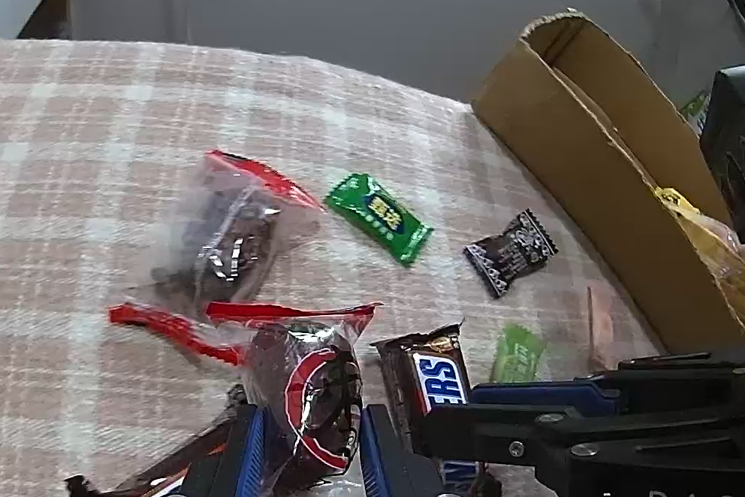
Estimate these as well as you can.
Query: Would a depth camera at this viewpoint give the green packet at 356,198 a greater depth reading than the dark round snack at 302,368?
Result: Yes.
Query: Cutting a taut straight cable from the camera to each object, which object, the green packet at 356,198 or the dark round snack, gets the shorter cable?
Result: The dark round snack.
